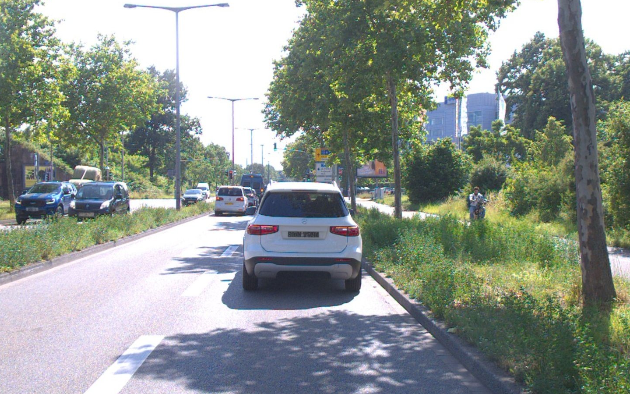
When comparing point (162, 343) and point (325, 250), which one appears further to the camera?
point (325, 250)

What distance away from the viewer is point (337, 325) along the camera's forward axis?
807 centimetres

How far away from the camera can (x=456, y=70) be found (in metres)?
23.6

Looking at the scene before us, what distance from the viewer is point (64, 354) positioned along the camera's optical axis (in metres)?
6.55

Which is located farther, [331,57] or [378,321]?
[331,57]

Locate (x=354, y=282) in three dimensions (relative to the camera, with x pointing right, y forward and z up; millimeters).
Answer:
(602, 10711, -1232)

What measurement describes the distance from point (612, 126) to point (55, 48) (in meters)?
28.0

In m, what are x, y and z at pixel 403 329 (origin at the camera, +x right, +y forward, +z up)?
(0.99, 7.92, -1.41)

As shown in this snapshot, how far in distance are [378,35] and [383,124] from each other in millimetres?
13971

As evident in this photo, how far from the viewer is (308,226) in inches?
402

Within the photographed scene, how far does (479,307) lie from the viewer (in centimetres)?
825

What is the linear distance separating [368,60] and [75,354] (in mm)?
16796

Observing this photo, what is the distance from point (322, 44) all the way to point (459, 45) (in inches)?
230

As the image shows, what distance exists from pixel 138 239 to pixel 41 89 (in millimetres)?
18867

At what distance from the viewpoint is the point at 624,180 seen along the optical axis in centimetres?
1989

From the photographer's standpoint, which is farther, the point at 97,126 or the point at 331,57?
the point at 97,126

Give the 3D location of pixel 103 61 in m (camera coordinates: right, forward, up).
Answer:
(-16.17, 53.98, 9.91)

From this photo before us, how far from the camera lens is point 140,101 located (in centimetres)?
5605

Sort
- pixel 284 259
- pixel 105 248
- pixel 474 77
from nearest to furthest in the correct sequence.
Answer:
pixel 284 259 → pixel 105 248 → pixel 474 77

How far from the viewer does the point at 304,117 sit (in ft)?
169

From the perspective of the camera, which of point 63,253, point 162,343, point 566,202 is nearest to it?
point 162,343

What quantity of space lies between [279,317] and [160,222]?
18.1 m

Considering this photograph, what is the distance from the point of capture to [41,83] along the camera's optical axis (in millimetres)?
36693
